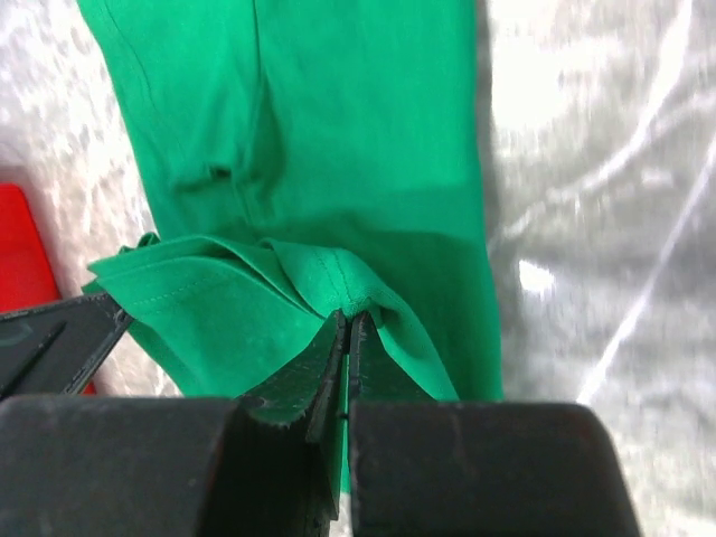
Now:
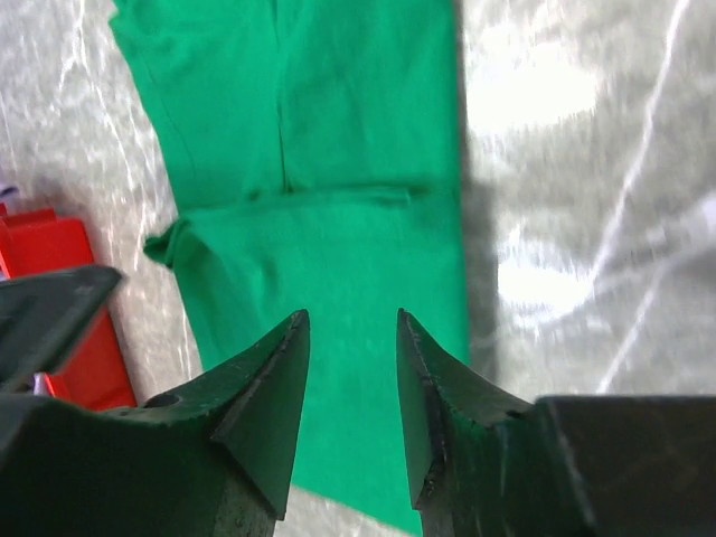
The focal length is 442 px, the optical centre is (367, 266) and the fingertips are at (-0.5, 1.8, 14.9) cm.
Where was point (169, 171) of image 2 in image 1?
[120, 97]
